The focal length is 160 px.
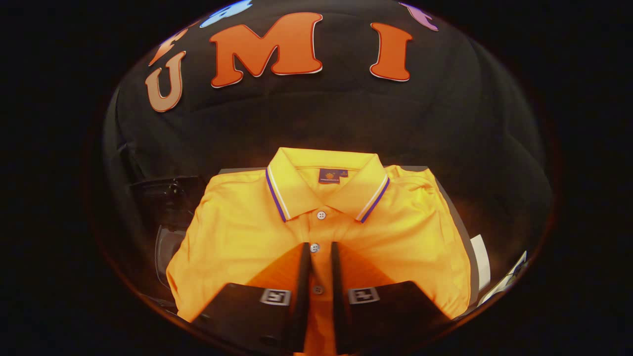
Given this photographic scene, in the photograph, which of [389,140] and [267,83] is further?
[389,140]

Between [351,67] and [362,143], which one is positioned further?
[362,143]

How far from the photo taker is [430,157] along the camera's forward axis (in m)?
0.689

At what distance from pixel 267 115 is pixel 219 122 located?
21.3 centimetres

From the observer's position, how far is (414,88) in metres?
0.431

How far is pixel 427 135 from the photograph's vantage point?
0.593 metres

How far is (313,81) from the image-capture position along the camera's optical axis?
430mm

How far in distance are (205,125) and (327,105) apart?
0.512 m

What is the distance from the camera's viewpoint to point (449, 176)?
31.66 inches

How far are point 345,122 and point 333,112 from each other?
0.065 metres

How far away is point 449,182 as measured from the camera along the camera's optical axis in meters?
0.844

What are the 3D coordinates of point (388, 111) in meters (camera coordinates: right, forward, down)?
(0.261, 0.520, -0.302)

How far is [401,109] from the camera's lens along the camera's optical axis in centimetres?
50.7

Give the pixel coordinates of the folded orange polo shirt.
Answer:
[232, 237]

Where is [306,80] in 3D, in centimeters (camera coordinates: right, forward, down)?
(-4.9, 42.4, -37.9)

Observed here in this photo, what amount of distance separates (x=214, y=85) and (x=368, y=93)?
0.567 meters

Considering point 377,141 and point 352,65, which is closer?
point 352,65

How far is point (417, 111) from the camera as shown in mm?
506
